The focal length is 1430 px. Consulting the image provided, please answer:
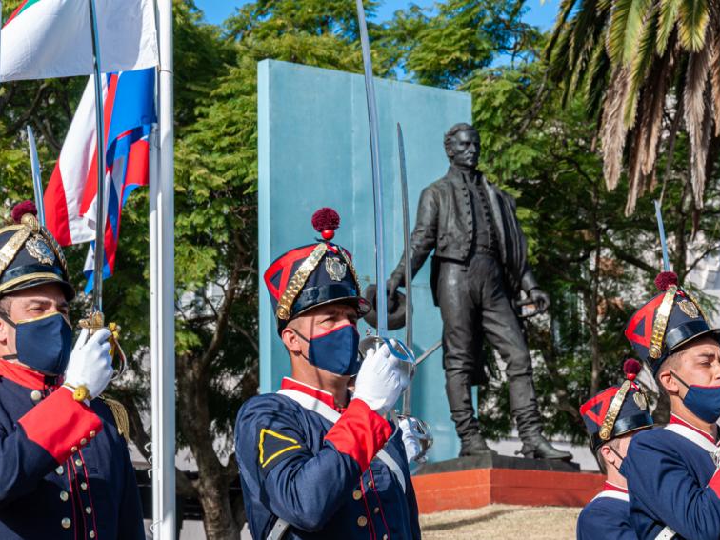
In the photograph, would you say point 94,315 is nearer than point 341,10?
Yes

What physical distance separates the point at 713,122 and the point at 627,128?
107 cm

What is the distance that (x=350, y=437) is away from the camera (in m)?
3.99

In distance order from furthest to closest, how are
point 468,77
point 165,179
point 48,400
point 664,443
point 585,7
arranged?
point 468,77
point 585,7
point 165,179
point 664,443
point 48,400

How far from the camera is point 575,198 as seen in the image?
22.0 metres

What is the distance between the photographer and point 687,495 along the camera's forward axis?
15.6ft

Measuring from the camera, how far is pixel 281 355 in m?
12.1

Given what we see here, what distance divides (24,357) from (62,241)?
554 cm

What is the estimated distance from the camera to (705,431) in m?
5.14

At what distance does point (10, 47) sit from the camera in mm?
8965

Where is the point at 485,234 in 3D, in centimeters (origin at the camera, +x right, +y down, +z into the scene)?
(101, -29, 1156)

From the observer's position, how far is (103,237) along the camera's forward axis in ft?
13.8

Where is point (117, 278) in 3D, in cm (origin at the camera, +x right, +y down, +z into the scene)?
(-322, 11, 1896)

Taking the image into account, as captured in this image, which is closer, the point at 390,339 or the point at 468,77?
the point at 390,339

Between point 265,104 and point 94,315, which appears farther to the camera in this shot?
point 265,104

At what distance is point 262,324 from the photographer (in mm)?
12233

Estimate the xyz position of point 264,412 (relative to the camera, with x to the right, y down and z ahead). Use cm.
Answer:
(-29, 43, 427)

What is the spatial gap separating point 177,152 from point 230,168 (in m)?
0.73

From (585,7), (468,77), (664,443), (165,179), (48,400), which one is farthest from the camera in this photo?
(468,77)

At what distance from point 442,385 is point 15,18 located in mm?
6612

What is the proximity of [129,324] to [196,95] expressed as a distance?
3.61 meters

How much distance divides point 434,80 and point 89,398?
18.0 metres

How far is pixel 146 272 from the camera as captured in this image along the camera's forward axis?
18.4 m
